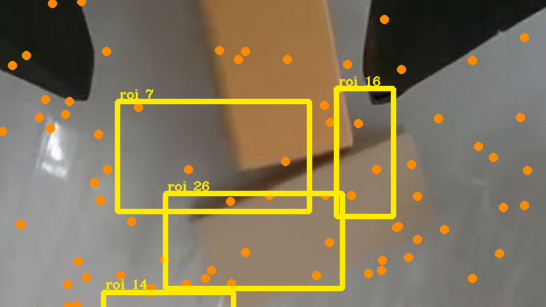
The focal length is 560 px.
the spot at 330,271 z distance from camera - 145 mm
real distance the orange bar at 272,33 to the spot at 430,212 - 63 mm
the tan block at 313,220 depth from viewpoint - 144 mm
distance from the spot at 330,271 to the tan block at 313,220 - 15 mm
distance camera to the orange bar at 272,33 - 136 mm
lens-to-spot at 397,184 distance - 146 mm
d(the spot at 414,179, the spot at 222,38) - 62 mm
